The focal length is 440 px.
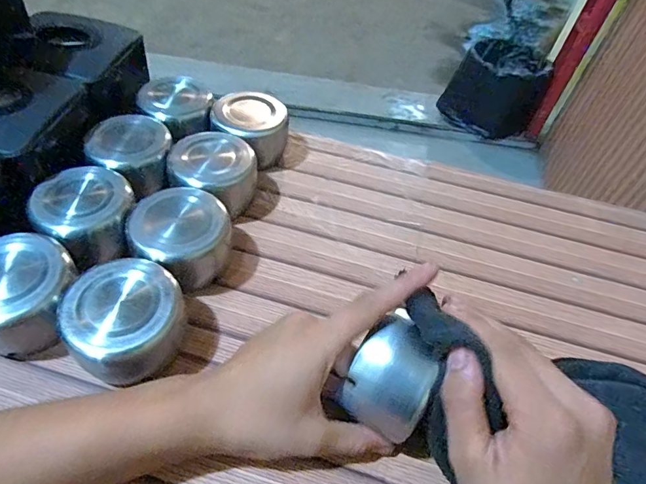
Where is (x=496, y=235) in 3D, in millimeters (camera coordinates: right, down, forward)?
(174, -6, 458)

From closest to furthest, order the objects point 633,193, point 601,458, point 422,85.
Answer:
1. point 601,458
2. point 633,193
3. point 422,85

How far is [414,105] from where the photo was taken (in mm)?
2049

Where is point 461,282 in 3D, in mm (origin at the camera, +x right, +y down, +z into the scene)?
(125, 37, 407)

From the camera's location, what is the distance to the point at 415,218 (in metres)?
0.457

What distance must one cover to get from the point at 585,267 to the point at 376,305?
285 mm

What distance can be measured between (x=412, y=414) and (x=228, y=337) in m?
0.155

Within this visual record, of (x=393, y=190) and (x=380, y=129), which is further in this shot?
(x=380, y=129)

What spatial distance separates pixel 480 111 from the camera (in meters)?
1.886

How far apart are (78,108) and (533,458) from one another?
0.453 meters

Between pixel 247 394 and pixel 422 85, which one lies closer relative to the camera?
pixel 247 394

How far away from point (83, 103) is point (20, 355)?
0.805 ft

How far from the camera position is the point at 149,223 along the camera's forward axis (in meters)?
0.349

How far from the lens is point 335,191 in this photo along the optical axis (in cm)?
47.2

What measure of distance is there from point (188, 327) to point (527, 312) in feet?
0.956

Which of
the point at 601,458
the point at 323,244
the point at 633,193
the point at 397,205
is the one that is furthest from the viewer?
the point at 633,193

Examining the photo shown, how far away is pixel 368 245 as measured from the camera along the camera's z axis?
42.3 cm

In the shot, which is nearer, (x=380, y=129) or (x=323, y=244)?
(x=323, y=244)

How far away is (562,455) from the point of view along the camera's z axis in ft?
0.695

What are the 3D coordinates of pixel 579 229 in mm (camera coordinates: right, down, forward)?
(269, -13, 484)

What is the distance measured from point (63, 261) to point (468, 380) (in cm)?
28.9

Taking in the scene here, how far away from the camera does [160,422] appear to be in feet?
0.794

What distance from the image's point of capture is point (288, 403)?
0.250m
